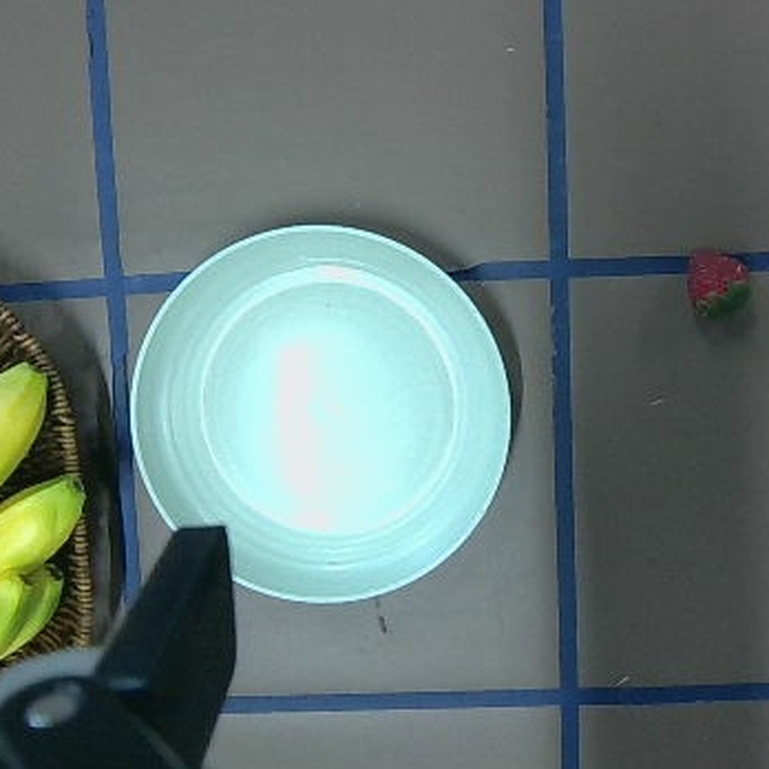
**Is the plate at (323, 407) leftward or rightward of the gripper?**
Left, as far as I can tell.

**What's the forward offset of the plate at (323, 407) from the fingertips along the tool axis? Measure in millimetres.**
About 377mm, forward only.

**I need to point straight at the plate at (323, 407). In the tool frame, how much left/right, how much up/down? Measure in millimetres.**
It's 96mm to the left and 102mm down in the gripper's frame.

